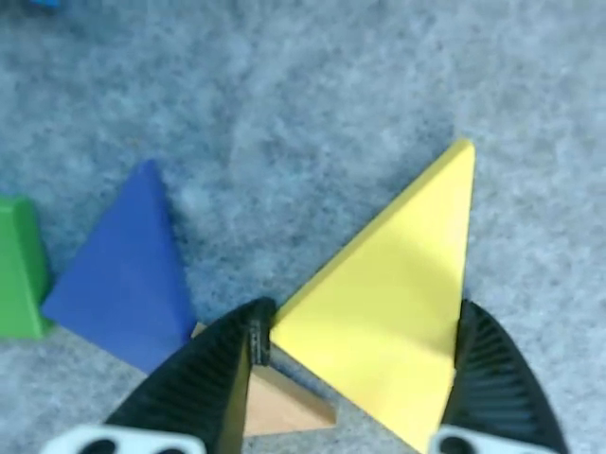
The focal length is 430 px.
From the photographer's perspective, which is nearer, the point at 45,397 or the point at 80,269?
the point at 80,269

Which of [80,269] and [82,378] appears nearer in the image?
[80,269]

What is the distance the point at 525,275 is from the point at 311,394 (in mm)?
68

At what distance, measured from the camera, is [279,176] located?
0.102 metres

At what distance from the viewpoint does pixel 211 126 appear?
97 millimetres

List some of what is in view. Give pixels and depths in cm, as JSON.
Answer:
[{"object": "green square", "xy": [19, 273], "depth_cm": 10.3}, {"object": "dark blue triangle", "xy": [123, 273], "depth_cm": 10.1}, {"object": "yellow triangle", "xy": [387, 332], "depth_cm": 10.9}]

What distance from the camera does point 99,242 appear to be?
9.9cm

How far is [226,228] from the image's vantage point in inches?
4.23

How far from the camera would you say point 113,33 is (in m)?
0.090

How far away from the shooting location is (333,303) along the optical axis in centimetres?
10.6

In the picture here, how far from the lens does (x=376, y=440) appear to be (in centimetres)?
13.6

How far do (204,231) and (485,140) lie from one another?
7.1 cm

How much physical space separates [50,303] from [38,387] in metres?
0.043

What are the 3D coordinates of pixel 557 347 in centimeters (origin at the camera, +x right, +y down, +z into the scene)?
(6.8, 3.4, 12.0)

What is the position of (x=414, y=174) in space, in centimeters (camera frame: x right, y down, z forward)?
(2.4, -1.3, 10.1)

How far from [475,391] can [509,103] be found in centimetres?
6.1

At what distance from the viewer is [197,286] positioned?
0.375 ft
